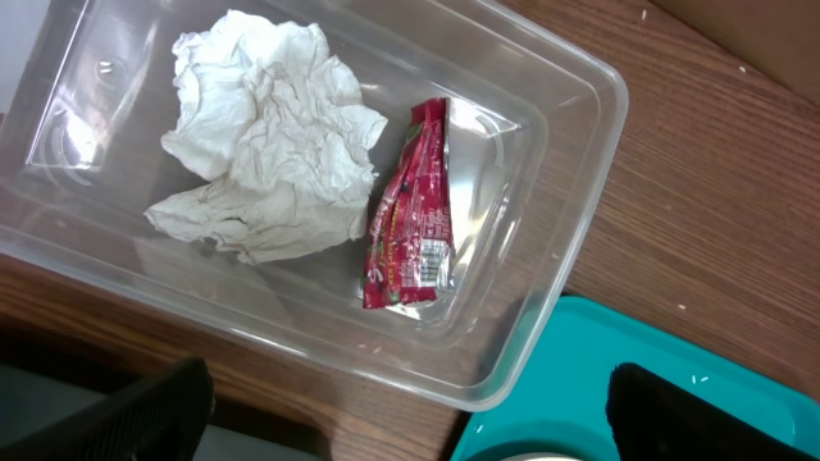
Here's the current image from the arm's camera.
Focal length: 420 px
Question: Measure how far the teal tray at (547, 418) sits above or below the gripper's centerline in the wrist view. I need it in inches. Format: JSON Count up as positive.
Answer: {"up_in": -8.0}

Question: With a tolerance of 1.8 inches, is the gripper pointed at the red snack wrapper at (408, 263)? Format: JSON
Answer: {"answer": false}

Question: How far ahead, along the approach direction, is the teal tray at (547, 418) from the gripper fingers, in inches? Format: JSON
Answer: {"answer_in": 6.2}

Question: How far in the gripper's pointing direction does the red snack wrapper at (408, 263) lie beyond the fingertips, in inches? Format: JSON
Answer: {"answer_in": 6.4}

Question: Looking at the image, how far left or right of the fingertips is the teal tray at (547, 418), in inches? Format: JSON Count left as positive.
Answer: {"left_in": -4.2}

